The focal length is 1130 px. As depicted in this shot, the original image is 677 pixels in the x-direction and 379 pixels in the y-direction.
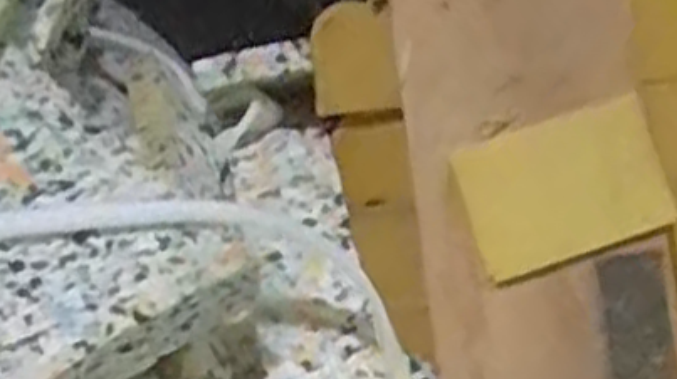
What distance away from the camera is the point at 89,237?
914 millimetres

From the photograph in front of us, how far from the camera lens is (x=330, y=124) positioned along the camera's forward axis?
1256 mm

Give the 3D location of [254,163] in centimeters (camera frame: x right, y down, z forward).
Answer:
(-9.5, -2.9, 127.5)

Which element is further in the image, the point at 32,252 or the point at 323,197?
the point at 323,197

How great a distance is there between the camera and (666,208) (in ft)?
4.03

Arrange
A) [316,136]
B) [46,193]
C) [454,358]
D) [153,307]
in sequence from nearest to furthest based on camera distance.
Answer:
[153,307]
[46,193]
[454,358]
[316,136]

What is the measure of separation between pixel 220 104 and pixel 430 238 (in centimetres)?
29.9

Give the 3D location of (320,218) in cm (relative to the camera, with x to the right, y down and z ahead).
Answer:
(-1.9, 3.0, 117.1)

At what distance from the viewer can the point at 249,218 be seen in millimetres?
1084

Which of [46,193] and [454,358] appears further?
[454,358]

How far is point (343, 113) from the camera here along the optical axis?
1.24m

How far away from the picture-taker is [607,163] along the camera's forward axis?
1.22 metres

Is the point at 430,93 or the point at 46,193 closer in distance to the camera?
the point at 46,193

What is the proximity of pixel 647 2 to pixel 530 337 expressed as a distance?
15.11 inches

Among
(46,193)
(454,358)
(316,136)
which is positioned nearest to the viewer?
(46,193)

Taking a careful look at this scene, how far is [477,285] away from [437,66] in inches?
9.08

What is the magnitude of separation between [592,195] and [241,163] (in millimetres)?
382

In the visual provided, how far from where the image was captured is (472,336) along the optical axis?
1.14 metres

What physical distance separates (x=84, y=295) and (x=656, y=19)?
0.70 meters

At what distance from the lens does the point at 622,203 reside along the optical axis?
1.22 meters

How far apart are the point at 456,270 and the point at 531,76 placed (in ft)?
0.71

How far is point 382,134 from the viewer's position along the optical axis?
4.175ft

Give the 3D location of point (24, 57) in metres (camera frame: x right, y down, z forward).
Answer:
(-0.312, -0.131, 1.113)
